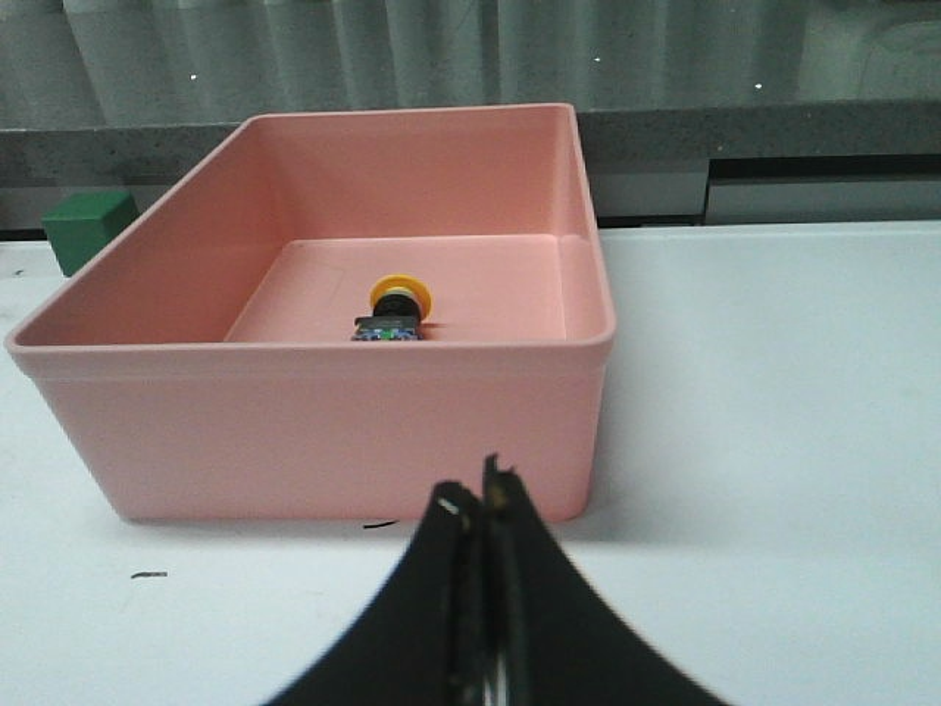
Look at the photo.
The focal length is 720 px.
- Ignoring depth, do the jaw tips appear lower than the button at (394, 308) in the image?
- yes
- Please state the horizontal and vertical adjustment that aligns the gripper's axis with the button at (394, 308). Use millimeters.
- 48 millimeters left, 64 millimeters down
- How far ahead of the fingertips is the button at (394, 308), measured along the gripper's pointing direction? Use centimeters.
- 30.9 centimeters
